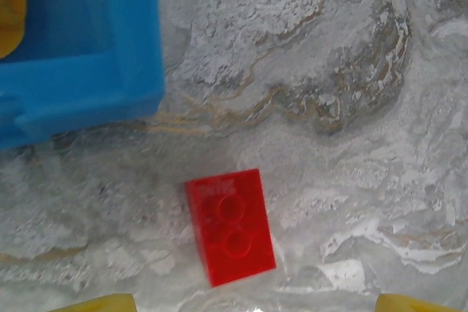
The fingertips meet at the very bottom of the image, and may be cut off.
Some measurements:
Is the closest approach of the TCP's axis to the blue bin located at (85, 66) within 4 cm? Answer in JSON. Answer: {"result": false}
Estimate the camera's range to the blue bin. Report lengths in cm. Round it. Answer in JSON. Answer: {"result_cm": 9}
